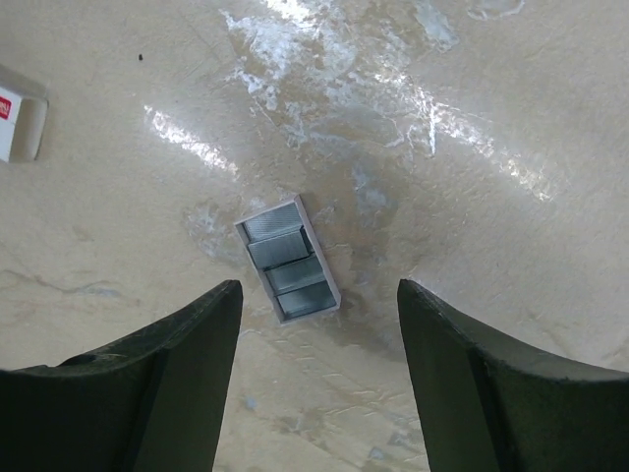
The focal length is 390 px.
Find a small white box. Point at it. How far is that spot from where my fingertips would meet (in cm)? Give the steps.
Where the fingertips would meet: pixel (318, 288), depth ≈ 14.9 cm
Small white box: pixel (23, 105), depth ≈ 16.3 cm
Forward = object depth - fingertip depth = 16.3 - 14.9 = 1.4 cm
Right of the fingertips ≈ -12.7 cm
Down from the fingertips ≈ -7.6 cm
Distance = √(forward² + right² + down²) = √(1.4² + (-12.7)² + (-7.6)²) = 14.9 cm
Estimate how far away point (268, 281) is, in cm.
17.6
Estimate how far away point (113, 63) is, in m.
0.167
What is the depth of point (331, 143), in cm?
16.7
